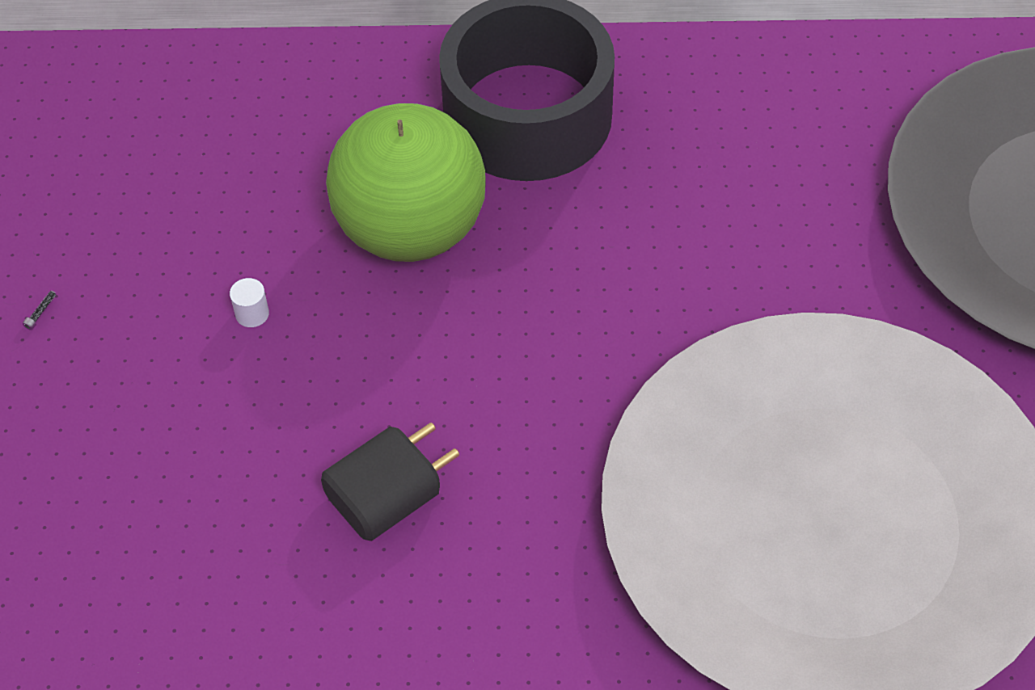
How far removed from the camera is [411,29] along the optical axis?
1033 millimetres

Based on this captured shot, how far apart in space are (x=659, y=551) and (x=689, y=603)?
2.9 cm

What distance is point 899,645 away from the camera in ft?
2.64

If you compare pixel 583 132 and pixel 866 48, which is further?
pixel 866 48

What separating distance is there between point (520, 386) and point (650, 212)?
131mm

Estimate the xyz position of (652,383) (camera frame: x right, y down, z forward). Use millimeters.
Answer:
(66, 19, 870)

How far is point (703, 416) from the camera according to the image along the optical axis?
0.87 meters

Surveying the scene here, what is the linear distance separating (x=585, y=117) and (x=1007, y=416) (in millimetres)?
268

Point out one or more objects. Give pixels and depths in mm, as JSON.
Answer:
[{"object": "plate", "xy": [826, 509], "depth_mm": 849}, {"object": "cap", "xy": [249, 302], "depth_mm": 903}]

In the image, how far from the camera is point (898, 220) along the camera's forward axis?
0.93m

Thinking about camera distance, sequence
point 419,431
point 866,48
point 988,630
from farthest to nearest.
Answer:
1. point 866,48
2. point 419,431
3. point 988,630

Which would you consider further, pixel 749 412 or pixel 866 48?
pixel 866 48

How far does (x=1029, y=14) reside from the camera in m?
2.17

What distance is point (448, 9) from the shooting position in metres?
2.19

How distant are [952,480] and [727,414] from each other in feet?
0.37

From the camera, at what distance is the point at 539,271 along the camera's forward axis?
0.94m

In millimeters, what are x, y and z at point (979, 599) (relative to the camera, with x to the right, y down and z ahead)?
(212, 117, 815)

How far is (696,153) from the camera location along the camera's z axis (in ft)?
3.21
